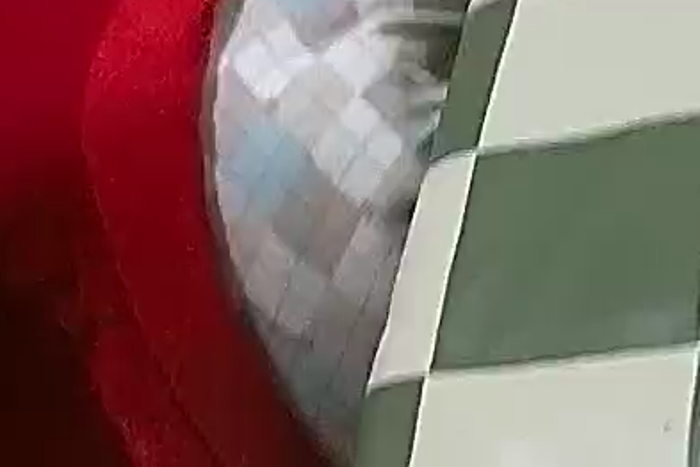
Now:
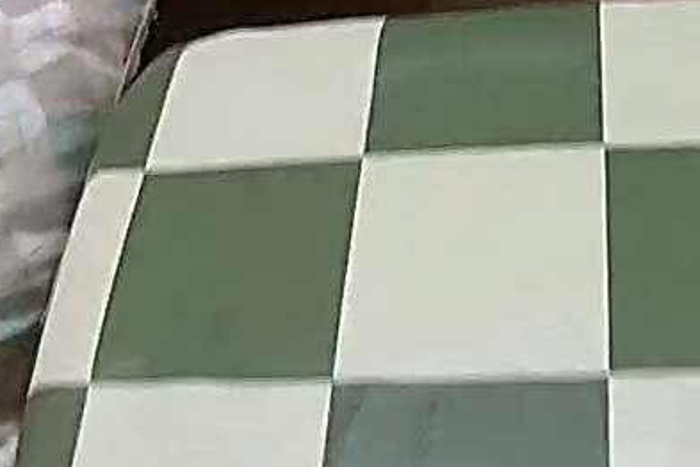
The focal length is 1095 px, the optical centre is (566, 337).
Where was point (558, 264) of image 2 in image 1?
out of view
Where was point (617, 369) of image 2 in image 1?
out of view
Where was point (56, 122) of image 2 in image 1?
out of view
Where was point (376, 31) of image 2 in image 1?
out of view
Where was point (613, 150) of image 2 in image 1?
out of view
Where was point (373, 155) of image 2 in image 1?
out of view
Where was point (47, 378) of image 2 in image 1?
out of view
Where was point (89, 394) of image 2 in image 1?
out of view
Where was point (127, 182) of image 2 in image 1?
out of view
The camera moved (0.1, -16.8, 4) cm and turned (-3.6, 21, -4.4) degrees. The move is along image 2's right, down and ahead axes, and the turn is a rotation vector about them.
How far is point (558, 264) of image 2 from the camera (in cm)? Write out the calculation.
Same point in image 1: out of view, so can't triangulate
Depth ~ 31.5 cm
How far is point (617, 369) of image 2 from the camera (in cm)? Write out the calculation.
Same point in image 1: out of view, so can't triangulate
Depth ~ 29.6 cm
